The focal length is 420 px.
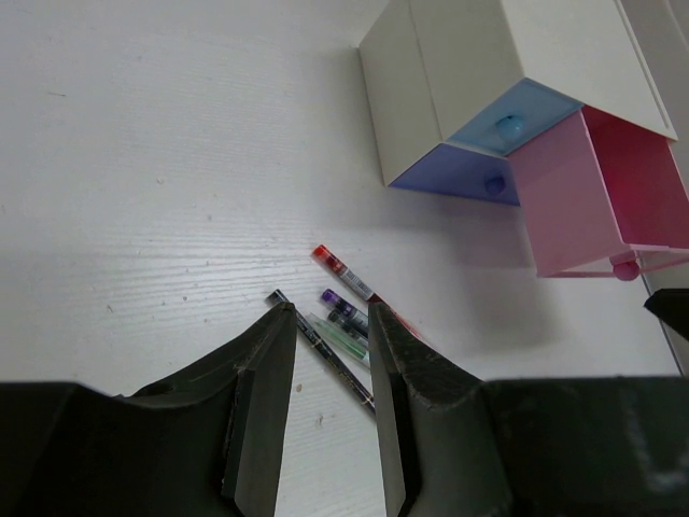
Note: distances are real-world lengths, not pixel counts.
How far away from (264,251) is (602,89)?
0.962ft

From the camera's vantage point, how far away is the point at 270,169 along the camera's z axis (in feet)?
1.11

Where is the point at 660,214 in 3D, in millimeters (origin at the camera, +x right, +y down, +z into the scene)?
(295, -47, 393)

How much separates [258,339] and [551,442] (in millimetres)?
83

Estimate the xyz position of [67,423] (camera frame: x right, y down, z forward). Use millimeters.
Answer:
(-23, 13, 34)

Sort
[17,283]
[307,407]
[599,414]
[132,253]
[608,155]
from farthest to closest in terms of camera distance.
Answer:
[608,155] > [307,407] > [132,253] > [17,283] > [599,414]

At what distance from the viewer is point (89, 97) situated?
283mm

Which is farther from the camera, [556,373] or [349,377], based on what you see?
[556,373]

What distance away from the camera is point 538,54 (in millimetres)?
290

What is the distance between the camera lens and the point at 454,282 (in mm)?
406

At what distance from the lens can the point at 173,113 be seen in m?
0.31

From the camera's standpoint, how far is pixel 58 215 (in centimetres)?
25.1

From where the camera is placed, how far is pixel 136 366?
0.25 metres

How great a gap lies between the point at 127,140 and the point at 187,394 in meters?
0.27

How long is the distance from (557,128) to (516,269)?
0.578ft

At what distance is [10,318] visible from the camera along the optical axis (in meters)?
0.22

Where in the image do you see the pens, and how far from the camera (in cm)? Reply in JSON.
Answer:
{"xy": [347, 320], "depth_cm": 32.4}

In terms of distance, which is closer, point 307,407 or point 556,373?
point 307,407
